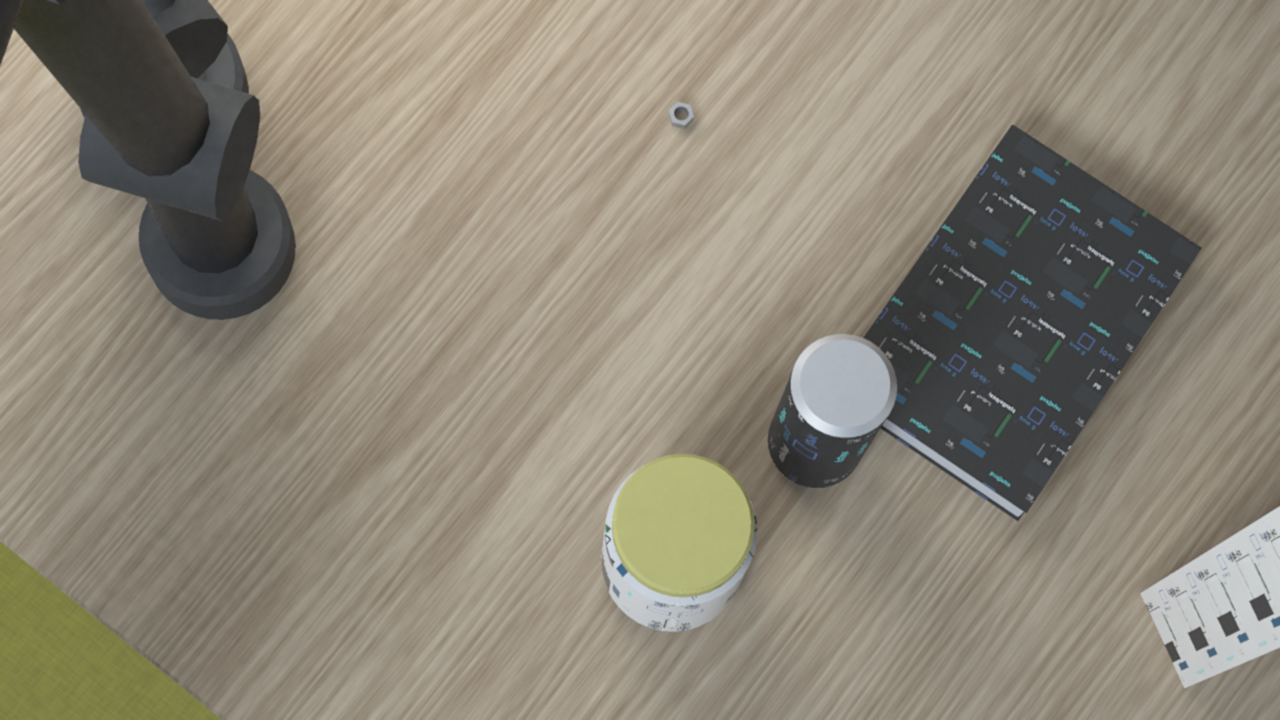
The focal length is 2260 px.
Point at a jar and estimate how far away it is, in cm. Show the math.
Pixel: (677, 542)
Endpoints: (609, 508), (743, 575)
Span in pixels = sqrt((743 - 609)**2 + (575 - 508)**2) = 150 px
Actual span ~ 7.5 cm
Distance = focal length * actual span / span in pixels = 2260 * 7.5 / 150 = 113.0 cm
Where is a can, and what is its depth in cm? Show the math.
Pixel: (831, 410)
Endpoints: (785, 388), (876, 434)
Span in pixels = sqrt((876 - 785)**2 + (434 - 388)**2) = 102 px
Actual span ~ 5.0 cm
Distance = focal length * actual span / span in pixels = 2260 * 5.0 / 102 = 110.8 cm
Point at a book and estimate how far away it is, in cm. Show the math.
Pixel: (1022, 319)
Endpoints: (924, 457), (1104, 184)
Span in pixels = sqrt((1104 - 924)**2 + (457 - 184)**2) = 327 px
Actual span ~ 18.7 cm
Distance = focal length * actual span / span in pixels = 2260 * 18.7 / 327 = 129.2 cm
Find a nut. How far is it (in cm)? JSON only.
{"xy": [681, 108], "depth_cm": 129.7}
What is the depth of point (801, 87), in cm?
130.7
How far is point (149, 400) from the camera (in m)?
1.245
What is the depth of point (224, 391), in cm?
124.8
